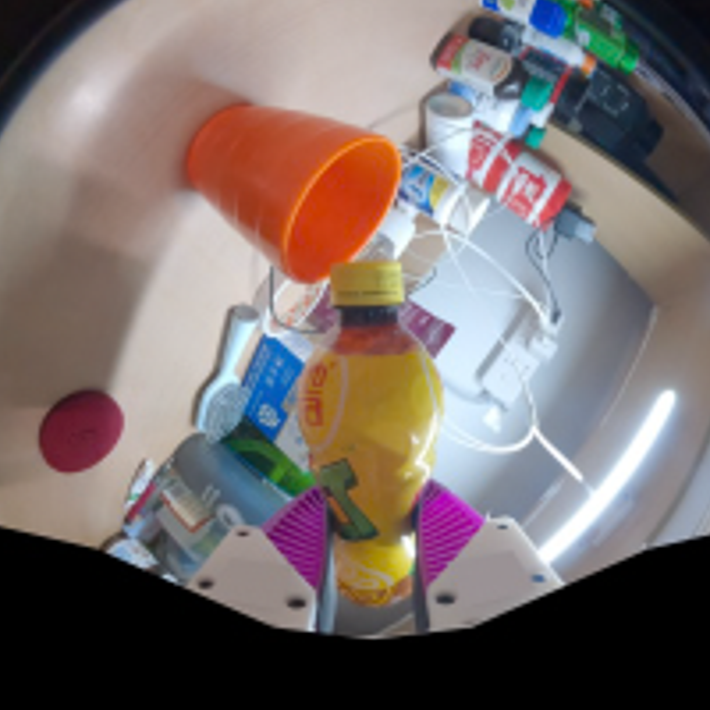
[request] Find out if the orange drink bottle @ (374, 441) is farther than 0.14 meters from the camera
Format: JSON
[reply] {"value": false}
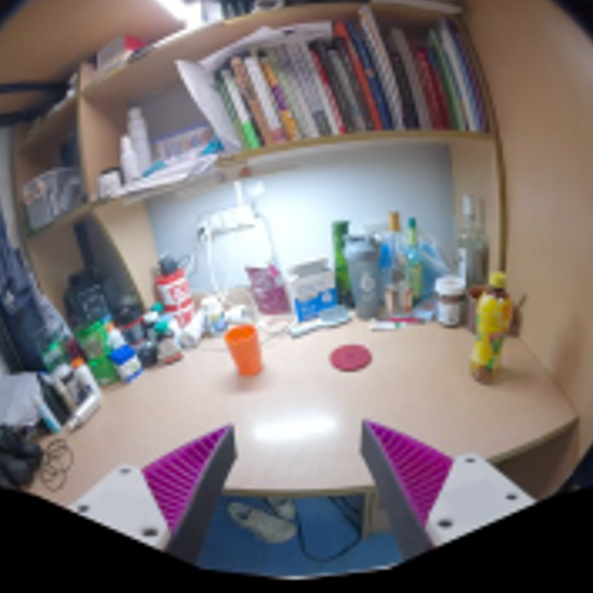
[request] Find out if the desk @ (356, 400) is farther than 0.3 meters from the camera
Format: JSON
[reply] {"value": true}
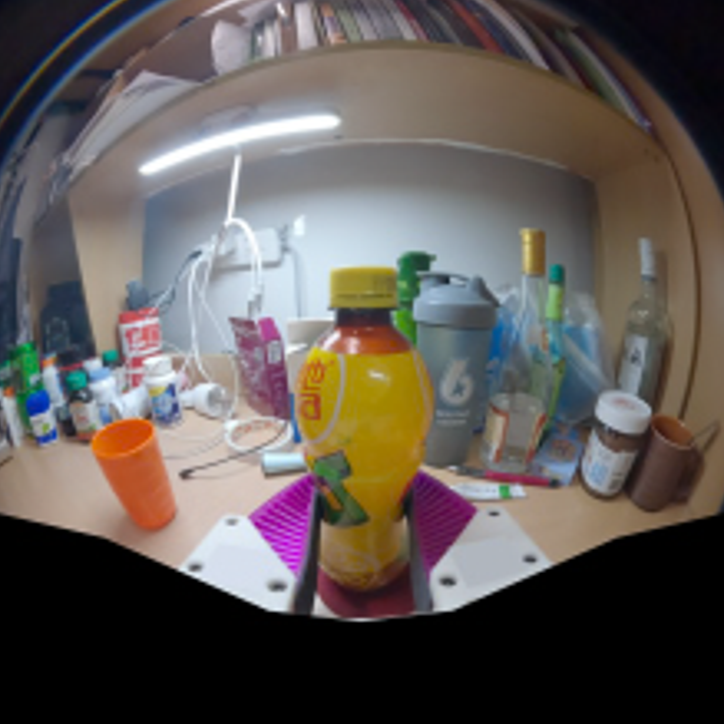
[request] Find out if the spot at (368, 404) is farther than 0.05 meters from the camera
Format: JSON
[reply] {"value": true}
